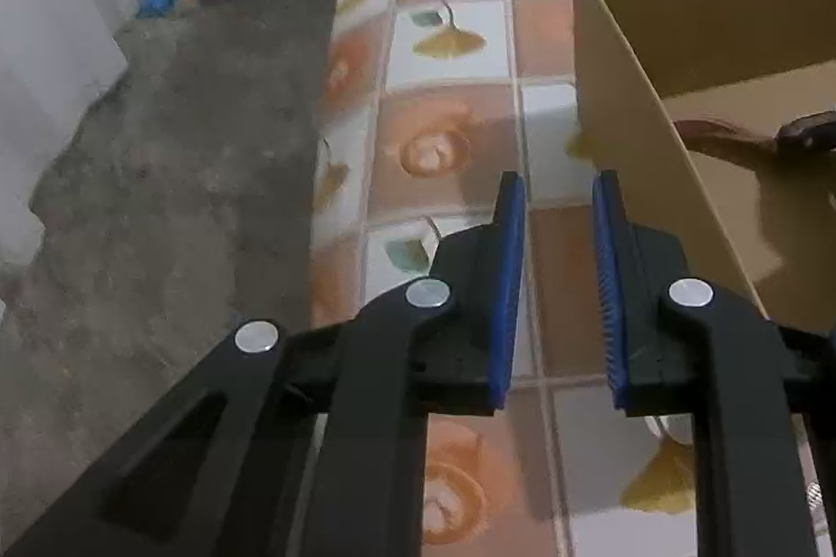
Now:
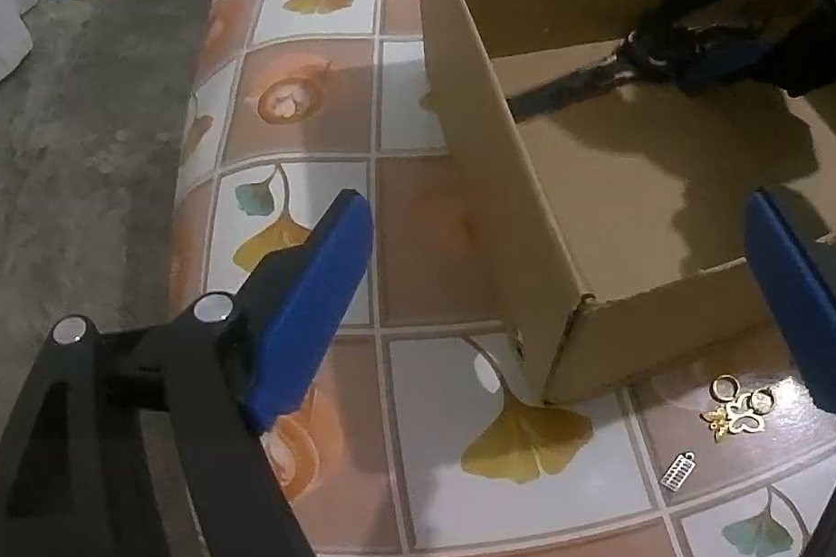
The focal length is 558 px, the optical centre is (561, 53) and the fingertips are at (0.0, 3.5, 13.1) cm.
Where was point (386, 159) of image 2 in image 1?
[538, 211]
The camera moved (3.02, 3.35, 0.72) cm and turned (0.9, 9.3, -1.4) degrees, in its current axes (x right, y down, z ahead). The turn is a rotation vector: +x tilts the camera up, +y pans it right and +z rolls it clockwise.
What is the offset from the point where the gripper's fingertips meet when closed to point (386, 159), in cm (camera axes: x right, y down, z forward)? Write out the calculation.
Match in image 1: (538, 211)
Lens distortion: small
Corrected for the turn = (538, 211) rotated by (-0.9, -9.3, 1.4) degrees = (441, 222)
Parallax in y = 222 − 159 = 63 px
Pixels from centre = 222 − 53 = 169 px
Depth = (focal length × move down − pixels from centre × move ahead) / parallax = (558 × 3.35 − 169 × 0.72) / 63 = (1869.3 − 121.68) / 63 = 1747.62 / 63 = 27.7 cm
Right of the camera ≈ -9.2 cm
Down from the camera ≈ 5.6 cm
From the fingertips = (right, down, depth) − fingertips = (-9.2, 5.6, 27.7) − (0.0, 3.5, 13.1) = (-9.2, 2.1, 14.6) cm
Between the fingers? no
